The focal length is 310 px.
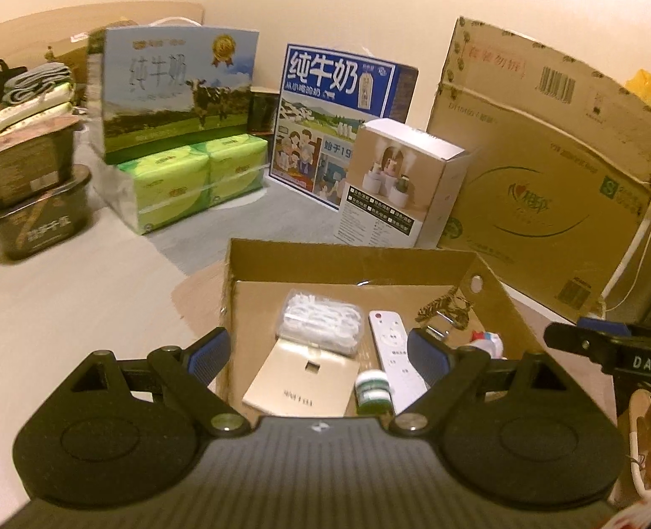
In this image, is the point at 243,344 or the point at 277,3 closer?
the point at 243,344

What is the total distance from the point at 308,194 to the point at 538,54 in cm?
48.5

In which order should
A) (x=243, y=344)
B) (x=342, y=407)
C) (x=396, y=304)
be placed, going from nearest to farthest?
(x=342, y=407)
(x=243, y=344)
(x=396, y=304)

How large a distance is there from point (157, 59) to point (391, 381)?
497 mm

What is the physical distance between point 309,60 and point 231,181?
25.2 centimetres

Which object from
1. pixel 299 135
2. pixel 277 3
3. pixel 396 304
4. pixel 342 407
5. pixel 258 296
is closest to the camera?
pixel 342 407

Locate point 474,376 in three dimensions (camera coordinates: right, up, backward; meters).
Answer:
(0.043, -0.032, -0.079)

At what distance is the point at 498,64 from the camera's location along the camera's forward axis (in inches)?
13.64

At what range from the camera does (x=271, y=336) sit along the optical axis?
1.040 ft

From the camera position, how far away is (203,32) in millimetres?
349

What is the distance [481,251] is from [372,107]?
0.981 ft

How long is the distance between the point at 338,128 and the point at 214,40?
0.257 m

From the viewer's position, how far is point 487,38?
339 mm

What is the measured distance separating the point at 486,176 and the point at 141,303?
0.510m

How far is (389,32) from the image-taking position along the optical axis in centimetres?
85.9

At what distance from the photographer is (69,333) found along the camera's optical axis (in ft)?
0.814

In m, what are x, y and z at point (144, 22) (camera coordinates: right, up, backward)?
(-0.886, 1.177, -0.991)

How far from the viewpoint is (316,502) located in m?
0.041

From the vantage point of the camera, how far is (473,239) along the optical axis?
0.491 meters

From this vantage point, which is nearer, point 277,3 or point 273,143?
point 273,143

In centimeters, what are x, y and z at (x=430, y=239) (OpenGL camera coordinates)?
(15.9, 3.7, -45.8)

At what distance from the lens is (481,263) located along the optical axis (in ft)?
1.316
